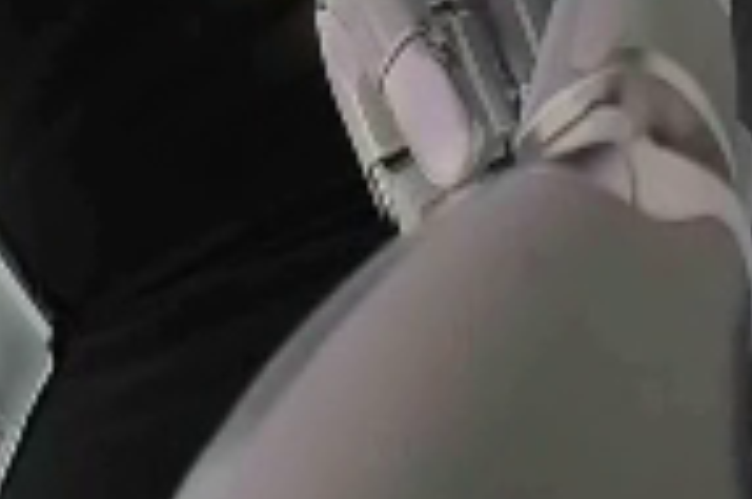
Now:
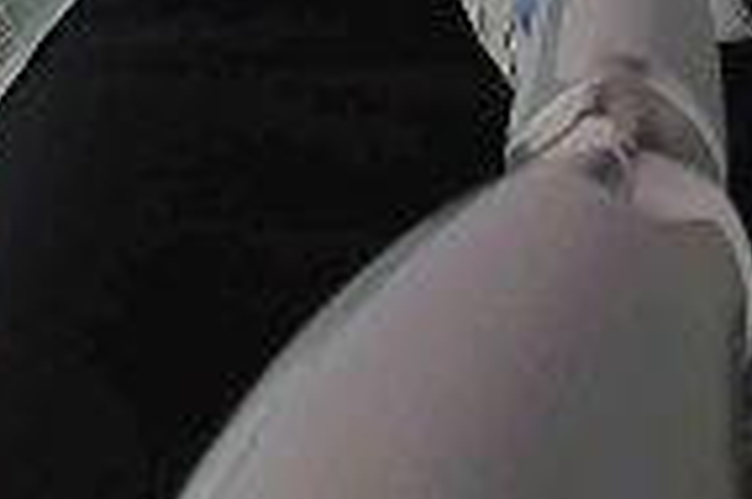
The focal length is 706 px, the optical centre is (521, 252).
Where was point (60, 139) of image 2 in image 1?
out of view
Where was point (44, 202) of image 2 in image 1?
out of view
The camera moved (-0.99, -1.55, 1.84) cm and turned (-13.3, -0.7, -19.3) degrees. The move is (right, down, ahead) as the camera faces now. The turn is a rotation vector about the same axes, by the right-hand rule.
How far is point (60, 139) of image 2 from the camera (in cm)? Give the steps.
In image 1: out of view, so can't triangulate
Depth ≈ 128.4 cm
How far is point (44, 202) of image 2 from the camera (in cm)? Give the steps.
In image 1: out of view, so can't triangulate
Depth ≈ 119.3 cm
